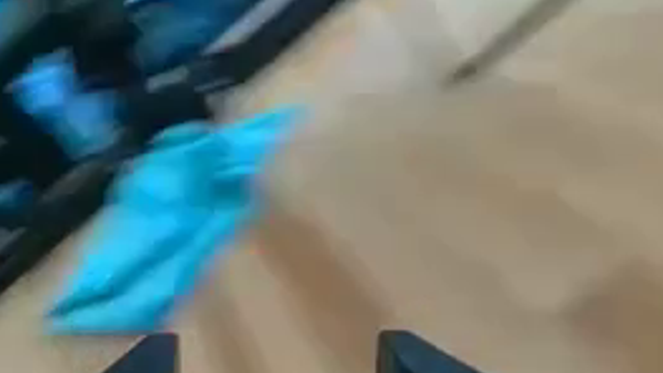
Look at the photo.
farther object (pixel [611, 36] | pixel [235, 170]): pixel [235, 170]
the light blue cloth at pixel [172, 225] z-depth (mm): 577
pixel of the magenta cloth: magenta cloth not found
